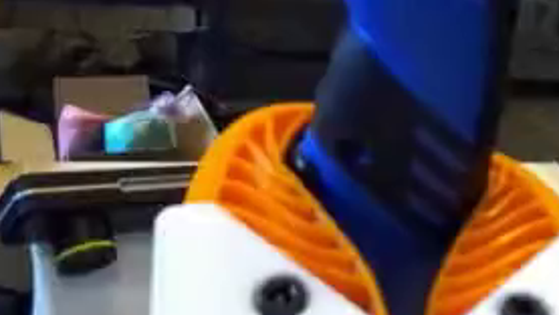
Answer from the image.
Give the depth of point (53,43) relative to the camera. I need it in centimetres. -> 308.6 cm.
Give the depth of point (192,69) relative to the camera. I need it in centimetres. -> 195.9 cm.
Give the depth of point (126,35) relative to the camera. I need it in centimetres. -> 328.0 cm.
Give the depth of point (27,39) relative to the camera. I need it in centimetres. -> 304.9 cm.
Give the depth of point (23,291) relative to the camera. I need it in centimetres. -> 27.9 cm.
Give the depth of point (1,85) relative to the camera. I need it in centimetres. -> 269.0 cm.
